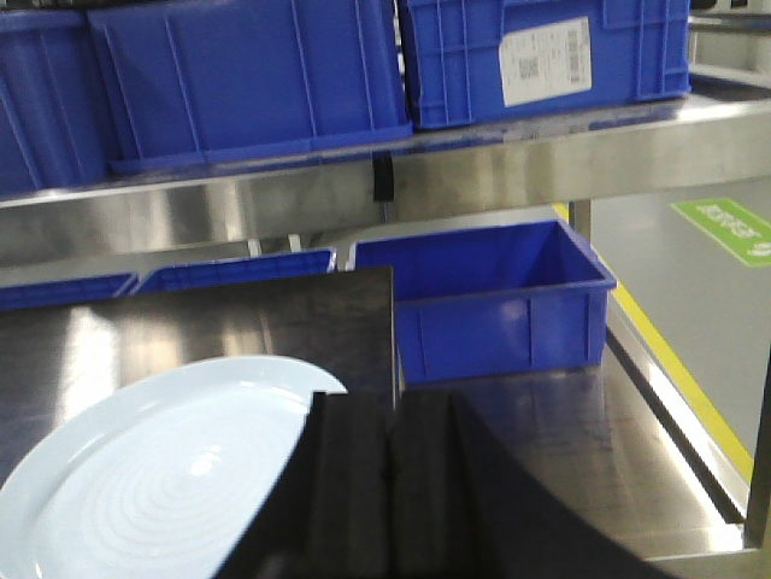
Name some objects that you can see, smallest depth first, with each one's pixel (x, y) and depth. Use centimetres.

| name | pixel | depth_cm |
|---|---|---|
| white oval plate | [162, 477] | 33.3 |
| blue plastic crate | [56, 128] | 61.1 |
| blue plastic crate | [188, 81] | 68.5 |
| blue plastic crate | [468, 62] | 69.3 |
| blue plastic crate | [507, 299] | 106.7 |

